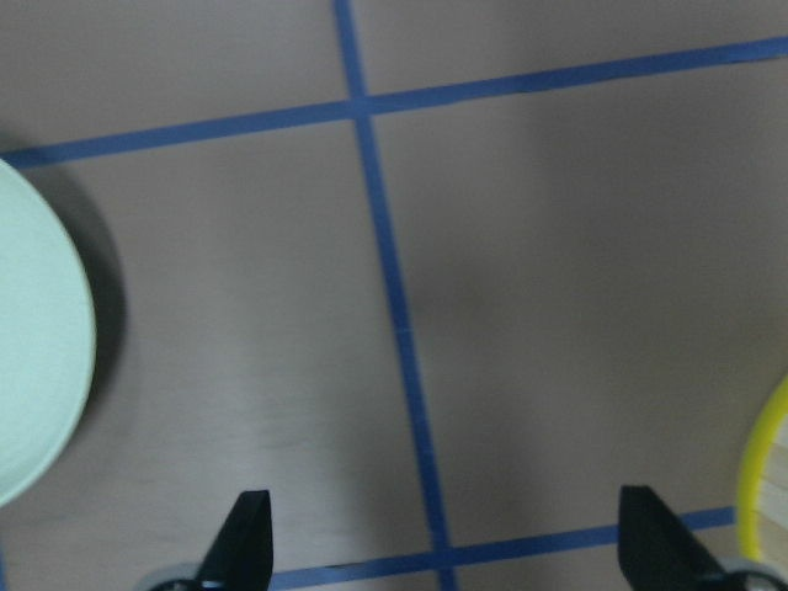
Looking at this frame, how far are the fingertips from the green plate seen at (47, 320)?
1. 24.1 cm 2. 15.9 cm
1
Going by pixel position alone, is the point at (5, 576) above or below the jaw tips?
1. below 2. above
1
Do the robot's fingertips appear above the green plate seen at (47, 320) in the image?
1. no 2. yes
1
